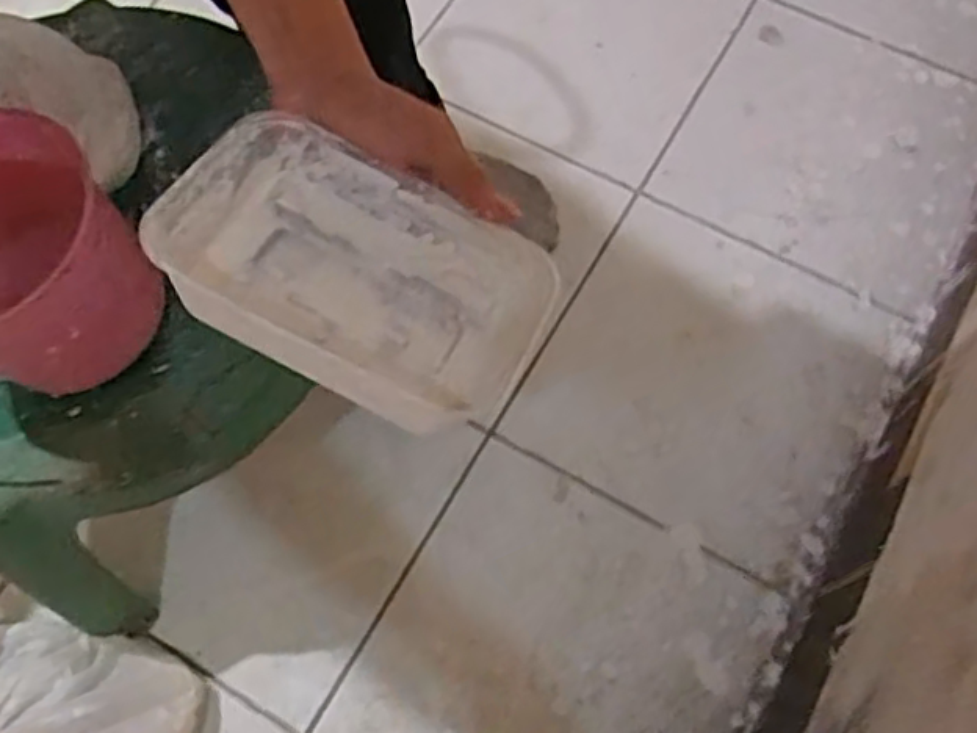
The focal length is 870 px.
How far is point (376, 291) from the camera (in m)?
0.393
